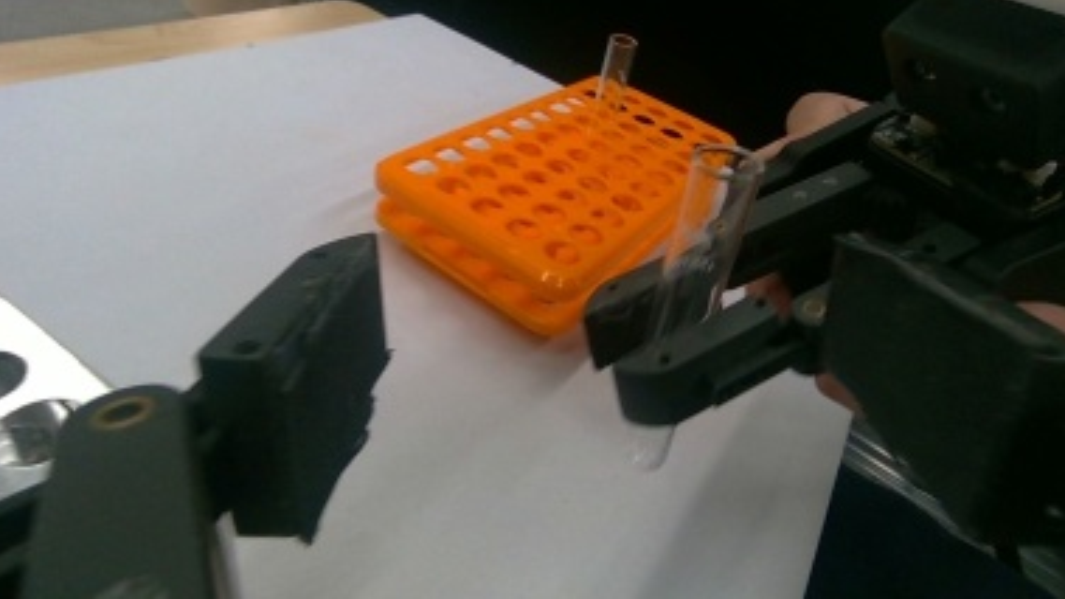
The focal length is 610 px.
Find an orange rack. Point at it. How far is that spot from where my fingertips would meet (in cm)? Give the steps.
Where the fingertips would meet: pixel (596, 272), depth ~ 11.2 cm
Orange rack: pixel (532, 201), depth ~ 31.3 cm
Forward = object depth - fingertip depth = 31.3 - 11.2 = 20.1 cm
Right of the fingertips ~ -1.5 cm
Down from the fingertips ~ -3.3 cm
Total distance = sqrt(forward**2 + right**2 + down**2) = sqrt(20.1**2 + (-1.5)**2 + (-3.3)**2) = 20.4 cm
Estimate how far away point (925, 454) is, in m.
0.078
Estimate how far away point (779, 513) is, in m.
0.259
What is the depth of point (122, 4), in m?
1.877
